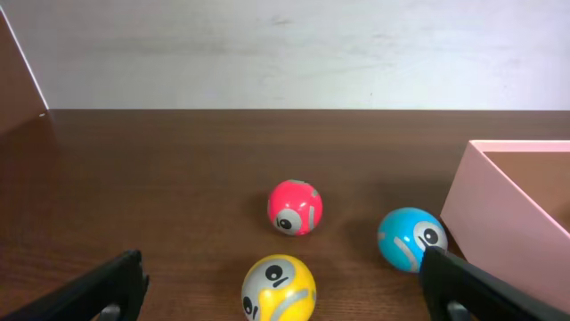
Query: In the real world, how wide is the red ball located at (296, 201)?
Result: 0.055 metres
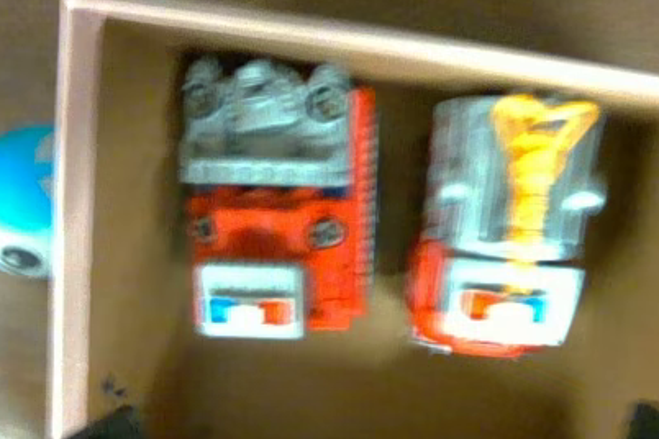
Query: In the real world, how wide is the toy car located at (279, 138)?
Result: 0.065 metres
